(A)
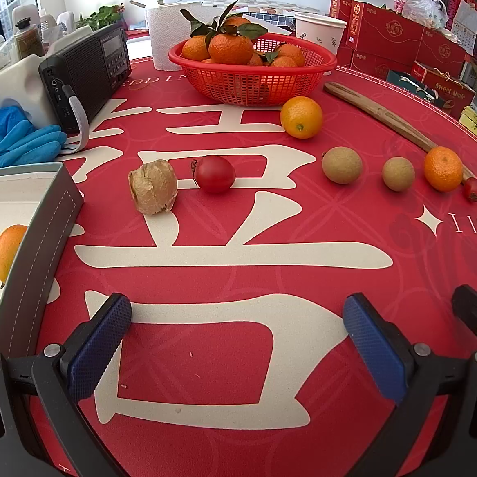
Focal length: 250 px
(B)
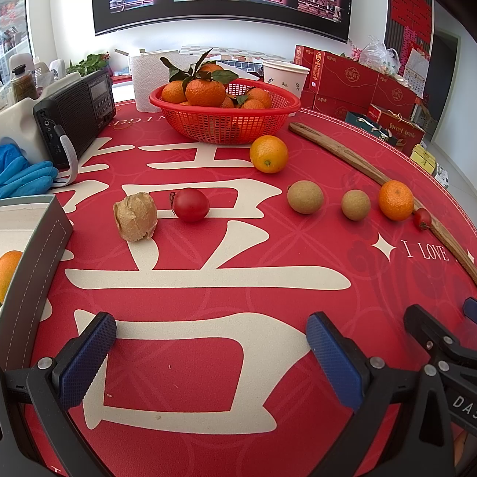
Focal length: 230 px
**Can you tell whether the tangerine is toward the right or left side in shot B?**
right

